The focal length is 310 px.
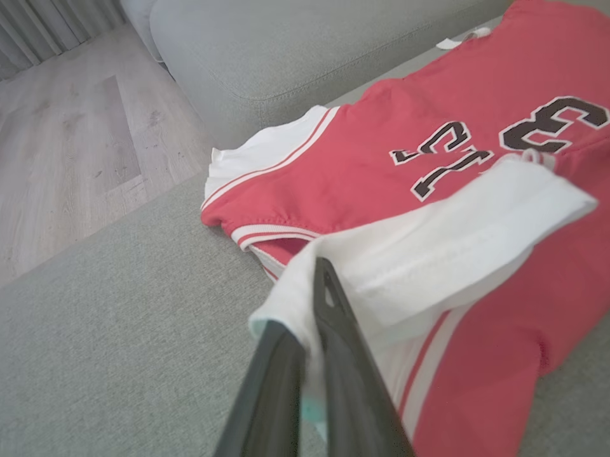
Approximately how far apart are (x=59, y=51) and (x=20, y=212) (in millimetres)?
2378

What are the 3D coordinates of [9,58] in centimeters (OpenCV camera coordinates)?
(-243.0, -140.7, 250.2)

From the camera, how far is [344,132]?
0.860 ft

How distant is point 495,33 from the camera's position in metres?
0.328

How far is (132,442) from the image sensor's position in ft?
0.495

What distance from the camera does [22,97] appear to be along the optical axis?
2.057 m

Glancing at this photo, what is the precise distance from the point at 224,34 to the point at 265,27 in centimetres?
10.5

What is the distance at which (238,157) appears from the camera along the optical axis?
31.8 cm

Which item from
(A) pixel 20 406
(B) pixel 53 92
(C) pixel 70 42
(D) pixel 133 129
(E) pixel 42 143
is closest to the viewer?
(A) pixel 20 406

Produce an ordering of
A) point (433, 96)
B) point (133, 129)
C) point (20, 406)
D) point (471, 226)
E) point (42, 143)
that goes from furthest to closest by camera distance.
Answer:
1. point (42, 143)
2. point (133, 129)
3. point (433, 96)
4. point (20, 406)
5. point (471, 226)

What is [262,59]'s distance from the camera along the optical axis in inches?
19.88

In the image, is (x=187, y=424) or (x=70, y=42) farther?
(x=70, y=42)

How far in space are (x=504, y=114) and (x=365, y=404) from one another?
25.1 centimetres

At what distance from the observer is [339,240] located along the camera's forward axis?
115 mm

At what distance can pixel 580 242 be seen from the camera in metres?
0.145

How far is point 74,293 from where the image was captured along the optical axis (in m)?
0.241

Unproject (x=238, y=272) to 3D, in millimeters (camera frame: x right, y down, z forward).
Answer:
(-43, 29, 203)

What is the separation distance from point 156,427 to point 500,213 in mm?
187

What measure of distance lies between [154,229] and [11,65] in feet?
11.511

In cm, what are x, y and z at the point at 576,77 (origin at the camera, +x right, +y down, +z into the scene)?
(21.5, -12.0, 23.8)

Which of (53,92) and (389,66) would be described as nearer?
(389,66)

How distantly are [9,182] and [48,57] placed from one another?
2086mm

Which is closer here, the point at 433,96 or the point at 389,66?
the point at 433,96
